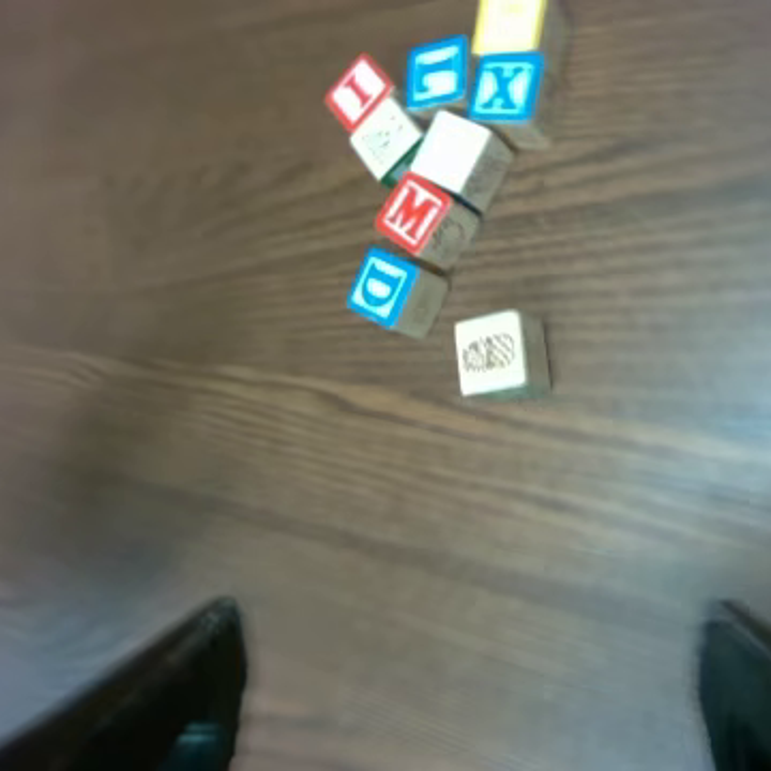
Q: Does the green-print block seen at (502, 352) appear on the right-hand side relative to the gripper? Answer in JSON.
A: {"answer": true}
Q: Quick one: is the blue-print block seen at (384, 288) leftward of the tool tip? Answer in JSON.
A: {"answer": true}
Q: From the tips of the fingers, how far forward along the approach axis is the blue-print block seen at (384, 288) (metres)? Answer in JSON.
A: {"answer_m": 0.231}
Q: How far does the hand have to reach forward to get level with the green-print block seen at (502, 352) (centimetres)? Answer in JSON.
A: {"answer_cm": 19.2}
